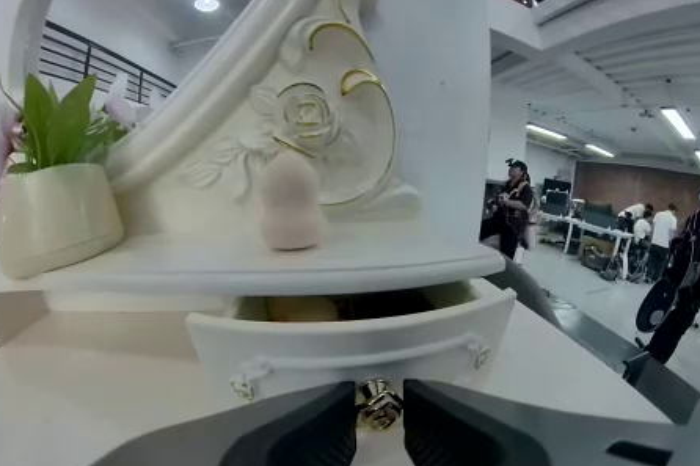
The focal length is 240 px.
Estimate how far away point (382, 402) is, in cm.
9.9
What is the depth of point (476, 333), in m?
0.116
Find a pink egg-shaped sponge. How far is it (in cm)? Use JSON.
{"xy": [291, 204], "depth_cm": 12.7}
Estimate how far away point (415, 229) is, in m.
0.219
